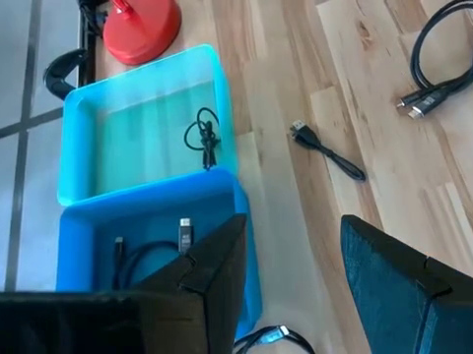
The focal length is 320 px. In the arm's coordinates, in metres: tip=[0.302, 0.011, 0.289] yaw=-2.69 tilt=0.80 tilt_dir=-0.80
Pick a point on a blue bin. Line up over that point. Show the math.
Blue bin: at (138, 214)
Where the gripper would land: (356, 290)
Error right in the picture ≈ -0.299 m
Error up in the picture ≈ 0.110 m
Picture right, in the arm's axes = (cos(yaw), sin(yaw)) = (cos(-2.69), sin(-2.69)) = (-0.900, -0.436)
Picture up, in the arm's axes = (-sin(yaw), cos(yaw)) = (0.436, -0.900)
Move = error right × picture right + error up × picture up = -0.299 × (-0.900, -0.436) + 0.110 × (0.436, -0.900) = (0.317, 0.031) m
Goal = tip + move = (0.302, 0.011) + (0.317, 0.031) = (0.619, 0.042) m
Distance to move = √(0.317² + 0.031²) = 0.319 m
Already lined up (within 0.02 m)? 0.319 ≥ 0.02, so no
